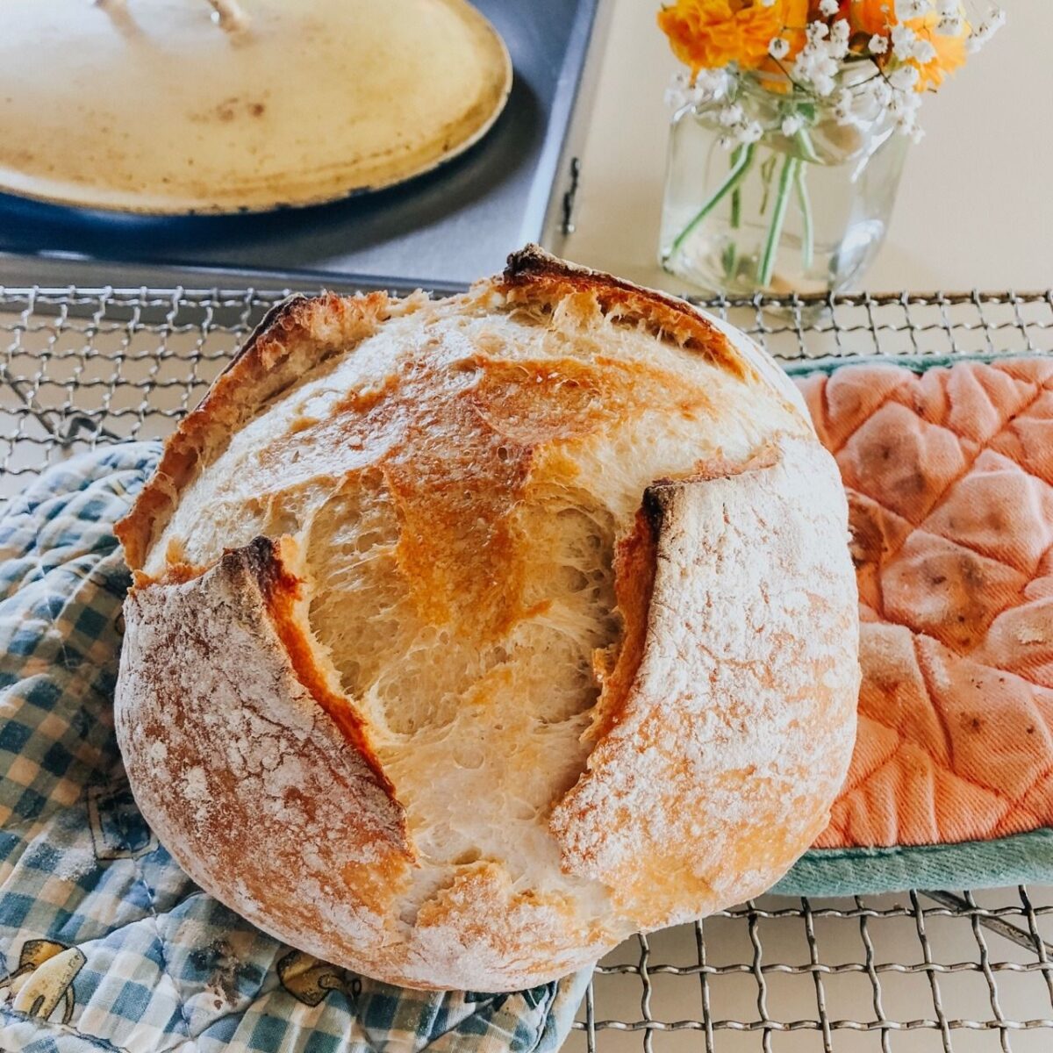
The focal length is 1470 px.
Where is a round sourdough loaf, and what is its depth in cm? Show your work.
Position in the image: (490, 626)
Endpoints: (126, 758), (842, 500)
Span in pixels = √((842 - 126)² + (758 - 500)²) = 761 px
True span ≈ 20.5 cm
Depth = focal length × true span / span in pixels = 1470 × 20.5 / 761 = 39.6 cm
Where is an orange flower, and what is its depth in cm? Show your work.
Position in the image: (942, 53)
Endpoints: (934, 90), (937, 16)
Span in pixels = √((937 - 934)² + (90 - 16)²) = 74 px
True span ≈ 2.6 cm
Depth = focal length × true span / span in pixels = 1470 × 2.6 / 74 = 51.6 cm
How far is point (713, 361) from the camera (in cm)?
44.0
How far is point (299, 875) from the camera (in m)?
0.389
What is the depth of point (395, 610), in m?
0.392
